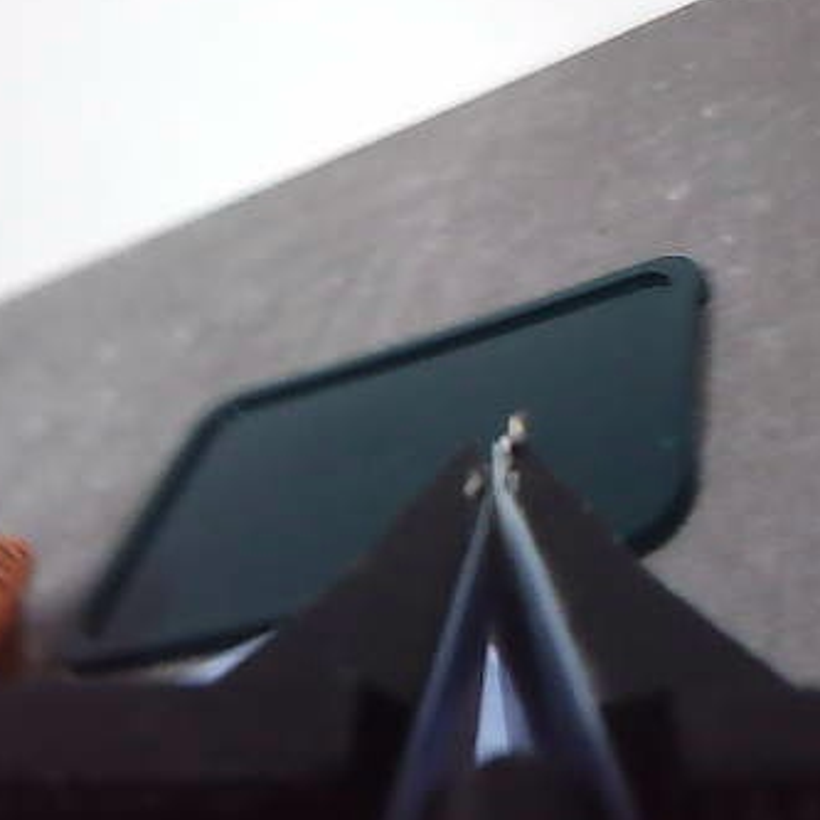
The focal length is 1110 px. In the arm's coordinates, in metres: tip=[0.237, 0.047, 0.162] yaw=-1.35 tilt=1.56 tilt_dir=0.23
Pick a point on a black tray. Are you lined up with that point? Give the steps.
Black tray: at (402, 456)
Where the gripper would land, going straight down: below the image
Gap right in the image: about -0.103 m
Gap up in the image: about 0.274 m
Image right, in the arm's axes = (cos(yaw), sin(yaw)) = (cos(-1.35), sin(-1.35)) = (0.219, -0.976)
Image up, in the arm's axes = (-sin(yaw), cos(yaw)) = (0.976, 0.219)
Move = gap right * image right + gap up * image up = -0.103 * (0.219, -0.976) + 0.274 * (0.976, 0.219) = (0.245, 0.161) m
Goal = tip + move = (0.237, 0.047) + (0.245, 0.161) = (0.482, 0.208) m
Length of the move = sqrt(0.245^2 + 0.161^2) = 0.293 m
Lined up (within 0.02 m)? 0.293 >= 0.02, so no
